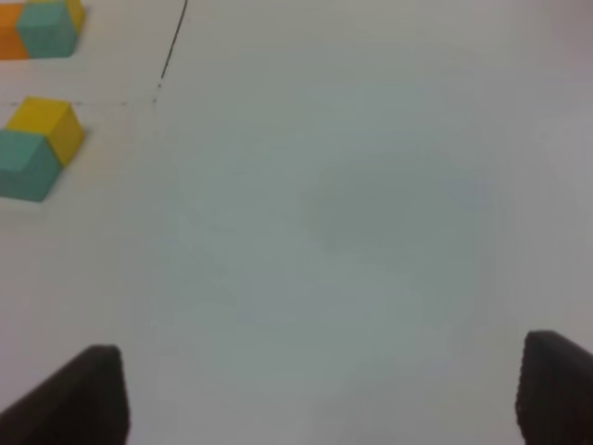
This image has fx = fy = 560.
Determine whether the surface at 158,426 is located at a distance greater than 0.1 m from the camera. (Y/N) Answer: Y
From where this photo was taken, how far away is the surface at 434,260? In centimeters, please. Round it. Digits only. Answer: 40
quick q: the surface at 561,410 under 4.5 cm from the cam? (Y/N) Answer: N
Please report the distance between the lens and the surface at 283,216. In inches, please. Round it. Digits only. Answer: 17
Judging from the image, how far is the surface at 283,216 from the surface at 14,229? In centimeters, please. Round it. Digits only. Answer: 20
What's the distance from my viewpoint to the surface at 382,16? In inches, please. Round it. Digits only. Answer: 23
